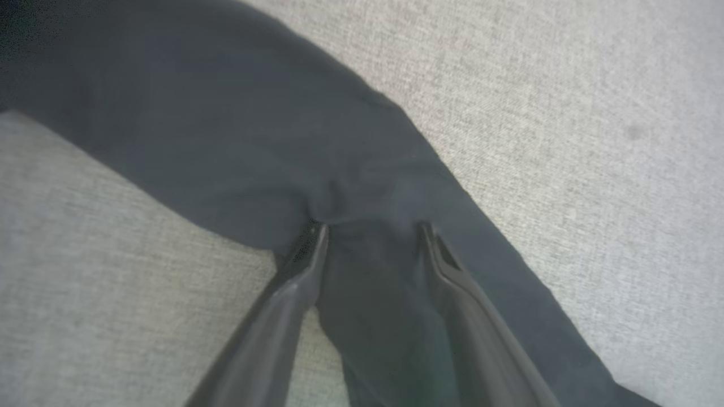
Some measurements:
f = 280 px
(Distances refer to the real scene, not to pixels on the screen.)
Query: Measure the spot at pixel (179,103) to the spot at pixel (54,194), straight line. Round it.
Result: 4 cm
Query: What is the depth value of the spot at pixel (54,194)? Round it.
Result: 7 cm
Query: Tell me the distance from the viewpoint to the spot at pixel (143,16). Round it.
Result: 8 cm
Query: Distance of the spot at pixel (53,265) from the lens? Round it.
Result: 7 cm
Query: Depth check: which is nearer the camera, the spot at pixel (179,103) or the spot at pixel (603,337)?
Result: the spot at pixel (179,103)
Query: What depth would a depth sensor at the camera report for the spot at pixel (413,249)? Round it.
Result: 10 cm
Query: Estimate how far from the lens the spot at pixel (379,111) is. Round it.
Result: 10 cm
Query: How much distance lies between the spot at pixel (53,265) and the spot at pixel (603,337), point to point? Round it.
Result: 21 cm
